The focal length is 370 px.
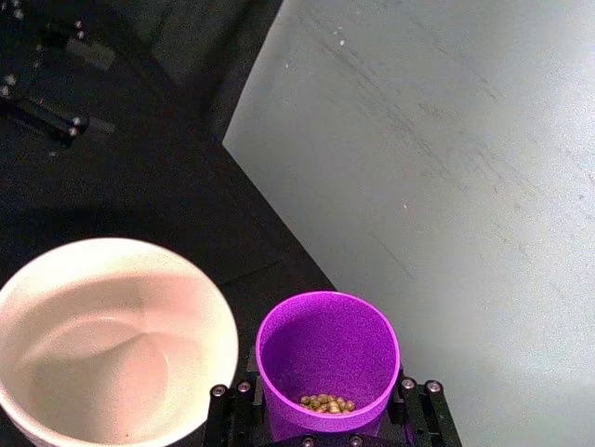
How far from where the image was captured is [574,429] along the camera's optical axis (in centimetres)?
59.1

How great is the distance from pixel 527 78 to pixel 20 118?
0.65 metres

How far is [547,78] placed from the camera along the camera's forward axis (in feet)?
1.79

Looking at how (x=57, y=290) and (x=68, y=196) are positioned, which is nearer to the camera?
(x=57, y=290)

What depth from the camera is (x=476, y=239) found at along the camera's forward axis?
0.64 metres

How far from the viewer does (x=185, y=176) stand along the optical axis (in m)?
0.46

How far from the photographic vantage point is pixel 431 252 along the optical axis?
685 mm

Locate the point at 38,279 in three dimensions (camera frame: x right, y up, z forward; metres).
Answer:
(-0.148, -0.032, 0.208)

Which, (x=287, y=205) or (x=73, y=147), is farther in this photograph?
(x=287, y=205)

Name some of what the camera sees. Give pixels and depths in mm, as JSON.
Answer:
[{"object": "cup", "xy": [327, 359], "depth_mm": 169}]

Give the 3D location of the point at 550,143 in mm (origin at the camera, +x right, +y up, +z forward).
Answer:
(388, 123, 554)

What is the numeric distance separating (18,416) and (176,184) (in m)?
0.31

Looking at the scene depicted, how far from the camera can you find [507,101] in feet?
1.90

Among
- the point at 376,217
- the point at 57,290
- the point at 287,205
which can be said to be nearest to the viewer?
the point at 57,290

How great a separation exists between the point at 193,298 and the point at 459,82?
574 millimetres

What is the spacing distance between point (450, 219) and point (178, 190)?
473 mm

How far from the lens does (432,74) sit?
638 mm

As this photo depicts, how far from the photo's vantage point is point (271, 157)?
87.9 cm
